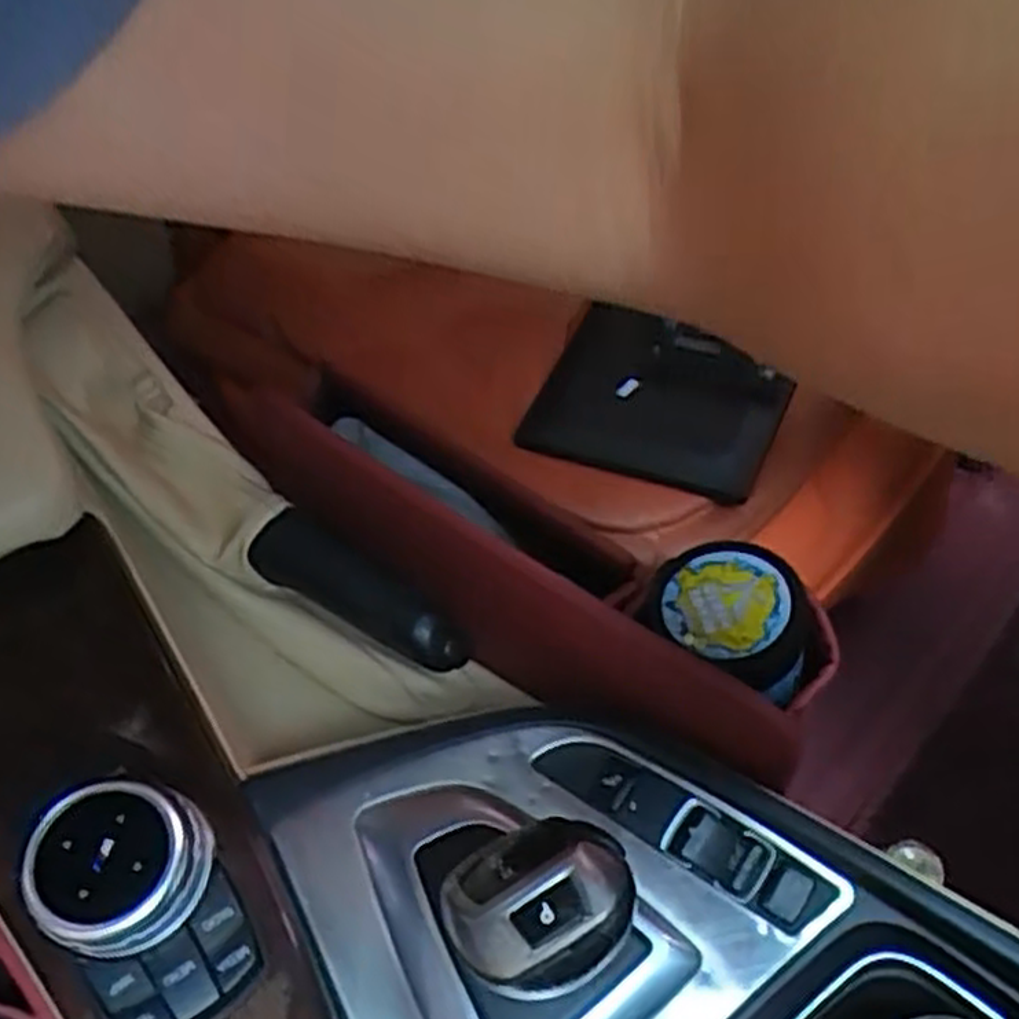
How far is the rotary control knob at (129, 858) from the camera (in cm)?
33.9
